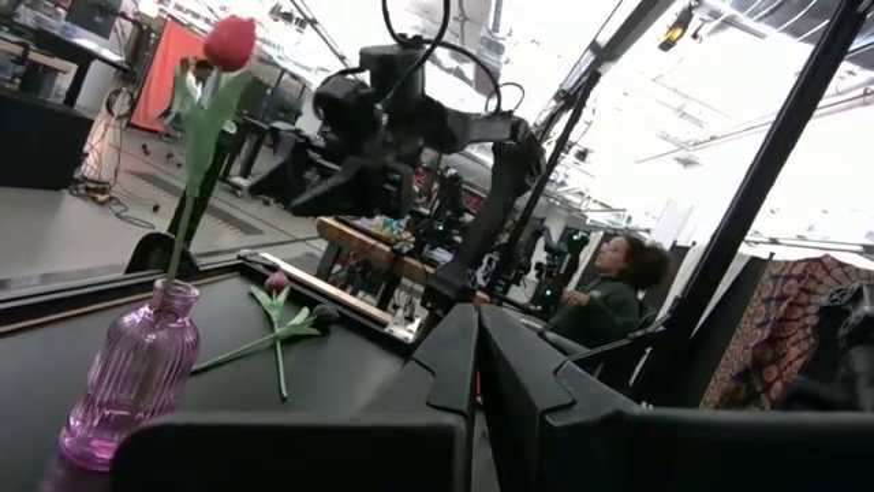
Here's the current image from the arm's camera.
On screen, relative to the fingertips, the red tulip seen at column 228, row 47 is higher.
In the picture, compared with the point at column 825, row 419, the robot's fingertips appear higher.
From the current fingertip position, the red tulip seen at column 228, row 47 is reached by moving 17 centimeters left, 9 centimeters up and 26 centimeters forward.
